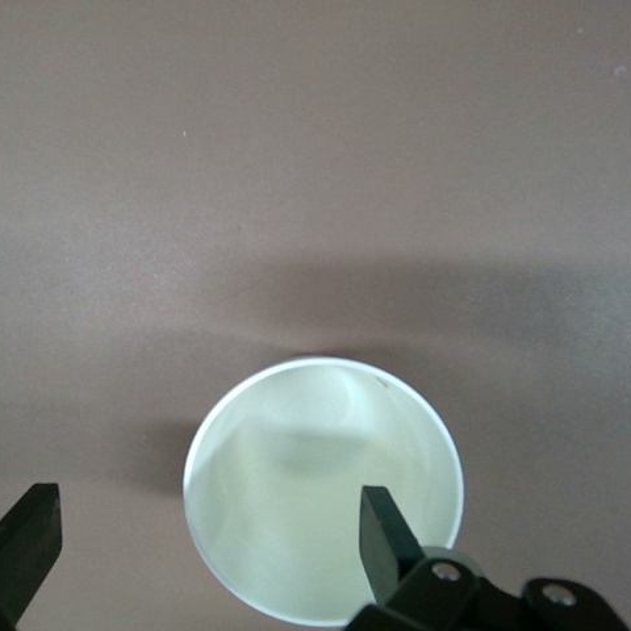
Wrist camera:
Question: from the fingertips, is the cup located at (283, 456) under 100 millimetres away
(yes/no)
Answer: Yes.

